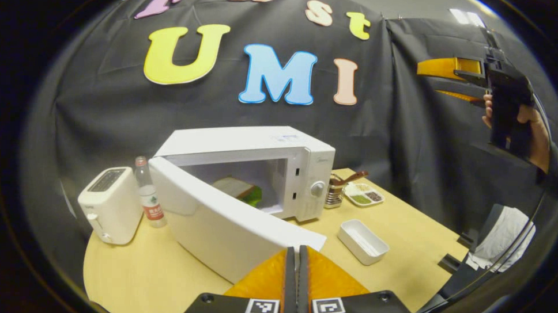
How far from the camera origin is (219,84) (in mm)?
657

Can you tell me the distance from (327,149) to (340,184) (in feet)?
0.65

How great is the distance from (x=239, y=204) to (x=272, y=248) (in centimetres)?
6.7

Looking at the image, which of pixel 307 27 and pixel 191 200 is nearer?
pixel 191 200

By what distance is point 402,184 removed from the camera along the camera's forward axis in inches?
36.94

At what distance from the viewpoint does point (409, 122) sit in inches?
34.01

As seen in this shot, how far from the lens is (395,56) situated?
0.86 metres

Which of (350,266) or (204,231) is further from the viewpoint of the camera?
(350,266)

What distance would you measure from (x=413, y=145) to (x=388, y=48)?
768 millimetres

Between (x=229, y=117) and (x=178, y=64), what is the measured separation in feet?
1.10

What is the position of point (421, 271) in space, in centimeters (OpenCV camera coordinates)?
(37.7, 35.0, 28.5)

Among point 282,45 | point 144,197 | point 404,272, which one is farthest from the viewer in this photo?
point 282,45

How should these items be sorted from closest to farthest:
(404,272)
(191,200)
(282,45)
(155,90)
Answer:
(191,200)
(404,272)
(155,90)
(282,45)

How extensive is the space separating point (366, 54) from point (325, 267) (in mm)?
1230

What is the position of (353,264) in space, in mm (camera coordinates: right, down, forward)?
(182, 310, 359)

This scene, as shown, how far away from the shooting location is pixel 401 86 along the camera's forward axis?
866mm

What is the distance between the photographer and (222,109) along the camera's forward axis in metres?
0.69

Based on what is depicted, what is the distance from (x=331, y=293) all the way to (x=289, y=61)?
2.914 ft

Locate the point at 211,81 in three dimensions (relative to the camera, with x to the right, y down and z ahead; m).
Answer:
(-0.272, -0.337, 0.639)

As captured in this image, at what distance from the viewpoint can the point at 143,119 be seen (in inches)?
21.52

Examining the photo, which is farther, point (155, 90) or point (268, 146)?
point (155, 90)

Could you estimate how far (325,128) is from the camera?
910mm

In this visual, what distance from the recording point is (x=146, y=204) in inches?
15.80
